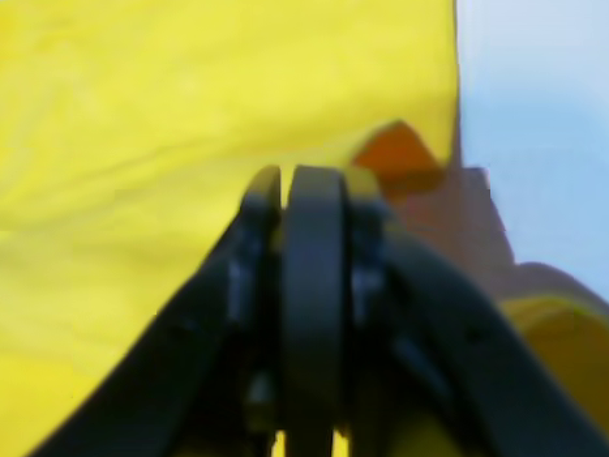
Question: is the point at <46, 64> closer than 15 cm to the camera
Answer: no

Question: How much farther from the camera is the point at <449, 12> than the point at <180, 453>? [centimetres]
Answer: 11.4

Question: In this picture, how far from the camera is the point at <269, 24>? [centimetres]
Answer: 21.5

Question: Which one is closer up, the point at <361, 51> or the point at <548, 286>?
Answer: point at <548, 286>

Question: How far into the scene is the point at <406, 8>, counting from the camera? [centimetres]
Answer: 19.0

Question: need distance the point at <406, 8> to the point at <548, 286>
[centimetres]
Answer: 8.2

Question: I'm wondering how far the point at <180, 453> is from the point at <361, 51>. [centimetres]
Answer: 14.8

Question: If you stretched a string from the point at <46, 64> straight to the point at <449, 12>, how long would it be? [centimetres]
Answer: 15.7

